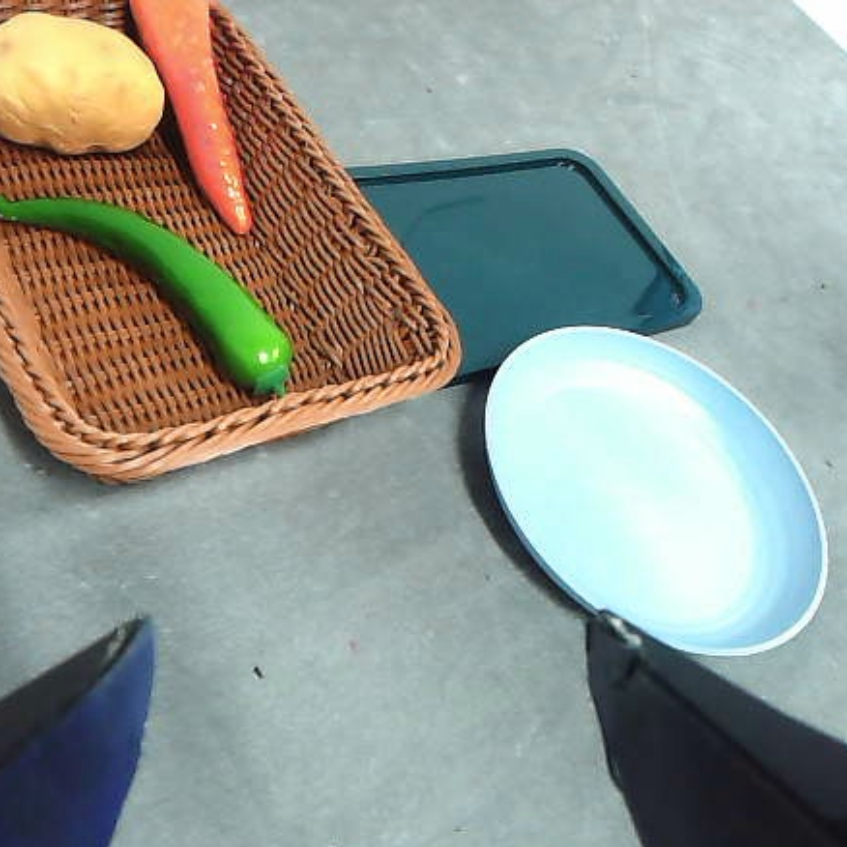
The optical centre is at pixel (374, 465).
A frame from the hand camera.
The camera defines the axes x right, y up, z backward. What's the position of the carrot relative to it in cm?
(-8.8, 18.4, -44.5)
Give me the position of the potato, taking the gripper's closed fingertip point as the reference, in cm along the camera axes (x right, y up, z backward).
(-14.4, 20.6, -27.9)
To reach the pepper, what x, y, z offset in cm should be added to the fingertip position? Axes are the camera's: x right, y up, z backward.
(-7.7, 10.3, -25.9)
